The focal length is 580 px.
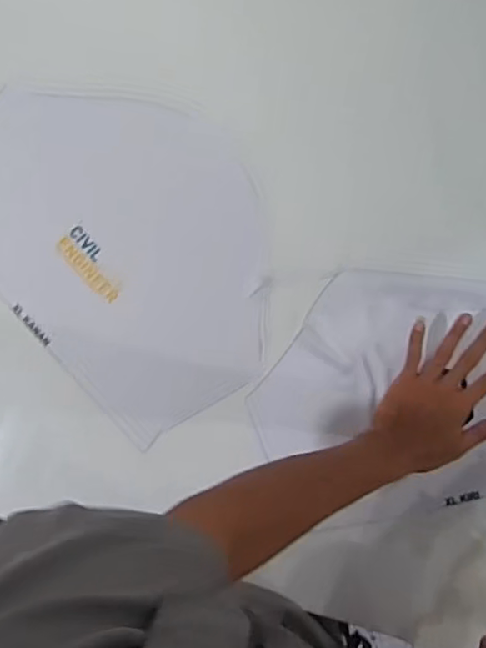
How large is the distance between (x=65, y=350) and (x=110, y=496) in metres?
0.17

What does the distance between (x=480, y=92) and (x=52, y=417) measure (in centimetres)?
65.8

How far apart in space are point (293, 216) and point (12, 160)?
12.80 inches

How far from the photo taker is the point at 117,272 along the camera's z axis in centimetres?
68.4

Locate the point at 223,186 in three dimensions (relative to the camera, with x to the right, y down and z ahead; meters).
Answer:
(-0.021, -0.154, 0.674)

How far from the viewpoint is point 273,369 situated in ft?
2.19

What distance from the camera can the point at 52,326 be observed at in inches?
27.05

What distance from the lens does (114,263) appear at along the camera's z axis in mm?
684

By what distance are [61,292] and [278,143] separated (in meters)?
0.30

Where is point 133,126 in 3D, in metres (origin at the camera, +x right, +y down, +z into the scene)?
(-0.120, -0.218, 0.673)

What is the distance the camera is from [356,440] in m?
0.58

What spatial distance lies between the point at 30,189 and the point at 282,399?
0.37m

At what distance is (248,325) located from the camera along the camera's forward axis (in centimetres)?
67.3

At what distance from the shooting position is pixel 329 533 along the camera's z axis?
0.65 m

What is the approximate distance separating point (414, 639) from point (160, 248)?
1.767 feet

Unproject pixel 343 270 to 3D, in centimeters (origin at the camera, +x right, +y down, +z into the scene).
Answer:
(11.6, -6.0, 66.2)

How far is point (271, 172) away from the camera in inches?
26.28

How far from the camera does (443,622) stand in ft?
2.07
